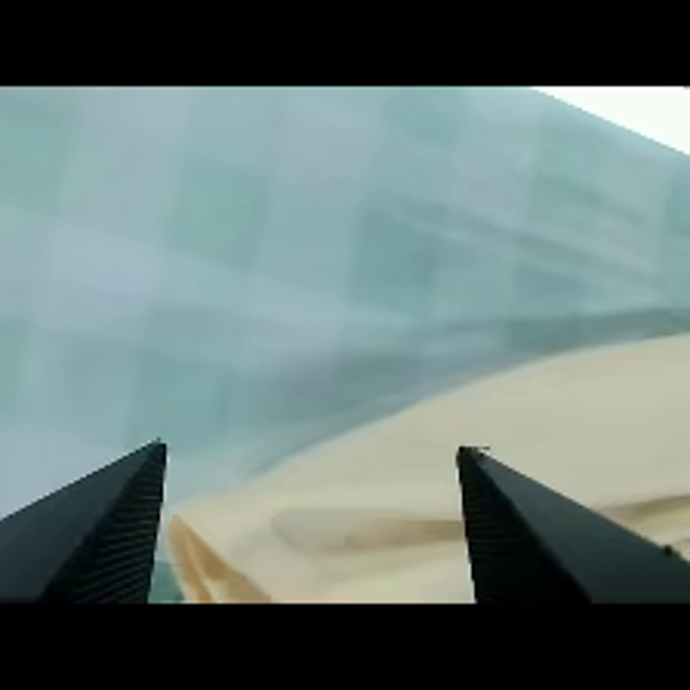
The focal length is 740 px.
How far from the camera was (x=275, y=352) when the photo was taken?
29.8 cm

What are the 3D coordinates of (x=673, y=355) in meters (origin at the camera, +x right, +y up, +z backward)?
(0.171, 0.001, -0.359)

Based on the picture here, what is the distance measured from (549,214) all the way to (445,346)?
0.274 ft

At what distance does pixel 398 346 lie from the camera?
0.315 m

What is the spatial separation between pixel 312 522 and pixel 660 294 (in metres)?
0.204

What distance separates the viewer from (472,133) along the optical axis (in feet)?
1.091

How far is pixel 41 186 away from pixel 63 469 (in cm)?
10.5

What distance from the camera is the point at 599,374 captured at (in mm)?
345

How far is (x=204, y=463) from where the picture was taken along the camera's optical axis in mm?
287

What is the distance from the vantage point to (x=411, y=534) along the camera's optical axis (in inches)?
12.24

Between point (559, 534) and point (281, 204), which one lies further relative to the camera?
point (281, 204)

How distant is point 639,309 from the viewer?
355mm

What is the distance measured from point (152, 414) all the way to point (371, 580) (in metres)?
0.112

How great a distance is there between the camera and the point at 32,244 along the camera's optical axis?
272 mm

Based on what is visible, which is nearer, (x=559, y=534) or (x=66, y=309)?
(x=559, y=534)

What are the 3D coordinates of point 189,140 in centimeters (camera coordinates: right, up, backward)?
(-5.2, 8.6, -29.2)

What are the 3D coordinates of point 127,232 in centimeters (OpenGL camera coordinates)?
(-7.4, 4.8, -28.3)

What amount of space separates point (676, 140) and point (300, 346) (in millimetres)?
225

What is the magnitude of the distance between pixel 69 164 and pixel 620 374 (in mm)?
259

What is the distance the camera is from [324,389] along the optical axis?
0.996ft
